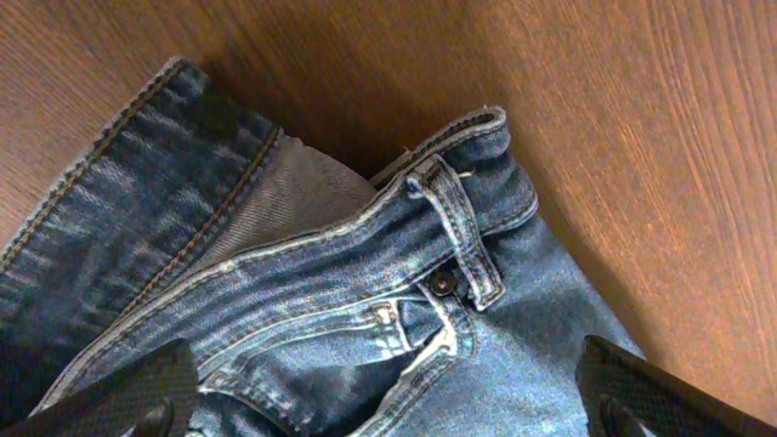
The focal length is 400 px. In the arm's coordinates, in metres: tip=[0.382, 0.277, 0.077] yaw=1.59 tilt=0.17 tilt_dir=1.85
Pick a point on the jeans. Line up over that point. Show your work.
Jeans: pixel (384, 305)
Where the gripper would land: (367, 271)
Error right in the picture ~ 0.007 m
Error up in the picture ~ -0.016 m
Picture right, in the arm's axes = (cos(yaw), sin(yaw)) = (cos(1.59), sin(1.59)) = (-0.019, 1.000)
Picture up, in the arm's axes = (-sin(yaw), cos(yaw)) = (-1.000, -0.019)
Move = error right * picture right + error up * picture up = 0.007 * (-0.019, 1.000) + (-0.016) * (-1.000, -0.019) = (0.016, 0.007) m
Target = tip + move = (0.382, 0.277) + (0.016, 0.007) = (0.398, 0.284) m
Length of the move = sqrt(0.016**2 + 0.007**2) = 0.017 m
Lined up before the move (within 0.02 m)? 0.017 < 0.02, so yes
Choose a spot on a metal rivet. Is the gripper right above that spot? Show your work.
Metal rivet: pixel (443, 279)
Where the gripper would land: (367, 271)
Error right in the picture ~ 0.027 m
Error up in the picture ~ -0.007 m
Picture right, in the arm's axes = (cos(yaw), sin(yaw)) = (cos(1.59), sin(1.59)) = (-0.019, 1.000)
Picture up, in the arm's axes = (-sin(yaw), cos(yaw)) = (-1.000, -0.019)
Move = error right * picture right + error up * picture up = 0.027 * (-0.019, 1.000) + (-0.007) * (-1.000, -0.019) = (0.006, 0.027) m
Target = tip + move = (0.382, 0.277) + (0.006, 0.027) = (0.388, 0.304) m
Length of the move = sqrt(0.006**2 + 0.027**2) = 0.028 m
Lined up (within 0.02 m)? 0.028 >= 0.02, so no
